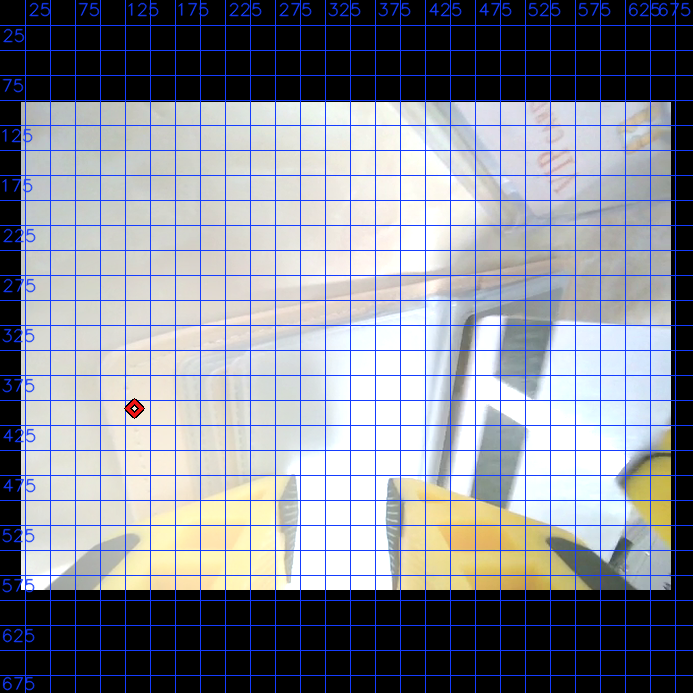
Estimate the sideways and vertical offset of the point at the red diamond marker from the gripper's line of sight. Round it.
left: 4 cm, then up: 3 cm
